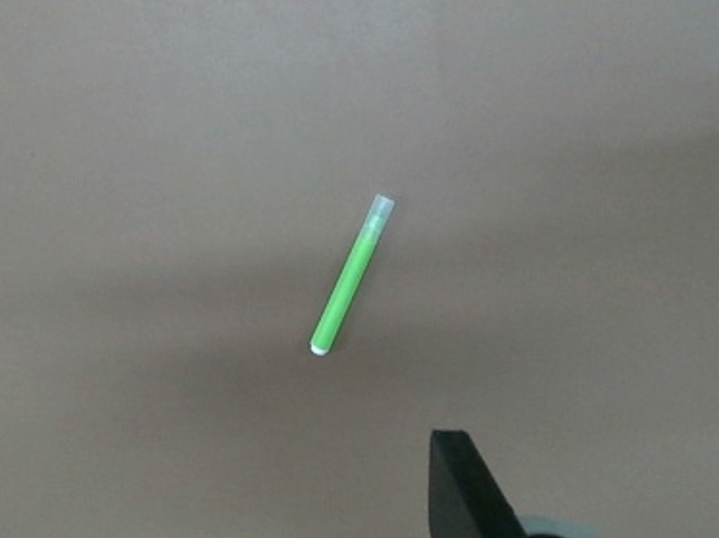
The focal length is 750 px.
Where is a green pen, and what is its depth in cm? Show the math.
Location: (364, 244)
Endpoints: (316, 354), (386, 198)
Span in pixels = sqrt((386 - 316)**2 + (354 - 198)**2) = 171 px
True span ~ 13.1 cm
Distance = focal length * true span / span in pixels = 750 * 13.1 / 171 = 57.5 cm
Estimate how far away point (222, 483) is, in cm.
59.9
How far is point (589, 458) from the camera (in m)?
0.579
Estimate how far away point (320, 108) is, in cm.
56.6
